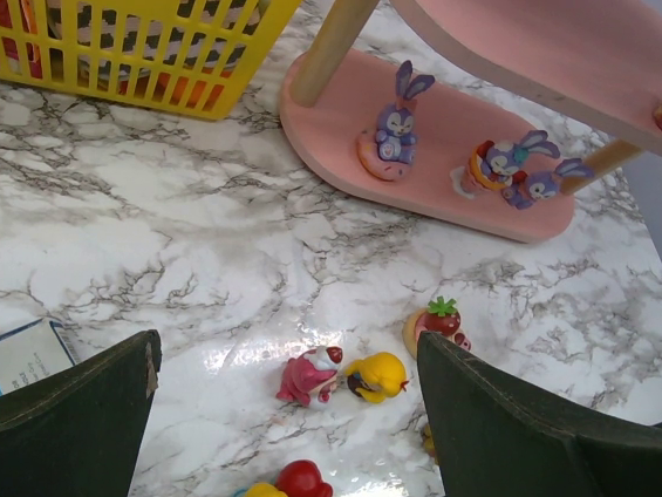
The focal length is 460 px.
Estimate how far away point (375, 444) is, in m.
0.39
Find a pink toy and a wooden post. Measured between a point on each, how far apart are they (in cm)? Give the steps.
Pink toy: pixel (309, 374), depth ≈ 33.2 cm
Wooden post: pixel (346, 19), depth ≈ 35.4 cm
Gap in the image plane ≈ 27.3 cm
Depth gap = 35.4 − 33.2 = 2.2 cm
Distance = √(gap in the image plane² + depth gap²) = √(27.3² + 2.2²) = 27.4 cm
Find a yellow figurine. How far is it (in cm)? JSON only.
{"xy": [377, 376], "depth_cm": 35.8}
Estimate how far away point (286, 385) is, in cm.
36.0
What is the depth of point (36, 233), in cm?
33.7
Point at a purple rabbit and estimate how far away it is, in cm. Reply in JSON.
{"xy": [395, 138], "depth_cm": 43.8}
